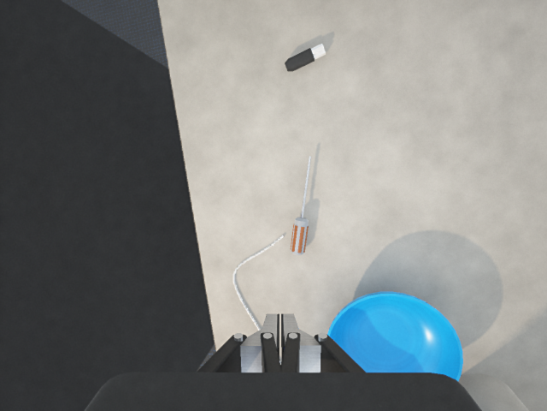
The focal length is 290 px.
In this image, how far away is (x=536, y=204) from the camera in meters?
0.344

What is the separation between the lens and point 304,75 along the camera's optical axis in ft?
1.229

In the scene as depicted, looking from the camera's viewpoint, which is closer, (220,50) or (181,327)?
(220,50)

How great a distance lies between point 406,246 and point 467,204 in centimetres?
8.8

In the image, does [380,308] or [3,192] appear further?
[3,192]

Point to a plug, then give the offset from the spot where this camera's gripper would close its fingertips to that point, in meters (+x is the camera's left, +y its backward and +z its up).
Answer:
(304, 57), offset (-0.035, -0.185, 0.256)

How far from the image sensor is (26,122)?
552mm

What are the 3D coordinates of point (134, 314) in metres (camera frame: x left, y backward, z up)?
(0.370, -0.775, -0.290)

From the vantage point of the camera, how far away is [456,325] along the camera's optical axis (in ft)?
1.236

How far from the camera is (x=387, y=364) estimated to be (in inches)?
15.53

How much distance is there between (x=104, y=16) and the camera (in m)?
1.344

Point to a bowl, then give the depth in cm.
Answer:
(397, 336), 38.8 cm

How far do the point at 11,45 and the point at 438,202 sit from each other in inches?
30.54

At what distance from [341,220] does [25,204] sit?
22.24 inches

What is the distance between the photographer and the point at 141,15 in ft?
4.303

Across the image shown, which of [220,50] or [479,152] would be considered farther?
[220,50]

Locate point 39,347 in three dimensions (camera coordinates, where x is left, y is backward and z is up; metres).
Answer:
(0.424, -0.528, -0.257)

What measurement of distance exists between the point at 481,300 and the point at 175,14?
550 mm

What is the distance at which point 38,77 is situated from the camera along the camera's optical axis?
0.587 meters

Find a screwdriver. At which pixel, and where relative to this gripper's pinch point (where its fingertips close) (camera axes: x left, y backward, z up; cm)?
[301,224], offset (-3.2, -20.4, 4.9)
